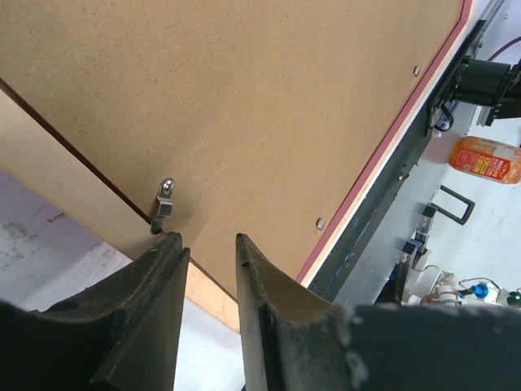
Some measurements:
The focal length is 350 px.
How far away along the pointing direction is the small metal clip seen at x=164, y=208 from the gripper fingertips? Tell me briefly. Around 12 mm to go.
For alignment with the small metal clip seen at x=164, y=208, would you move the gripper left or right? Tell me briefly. Easy: left.
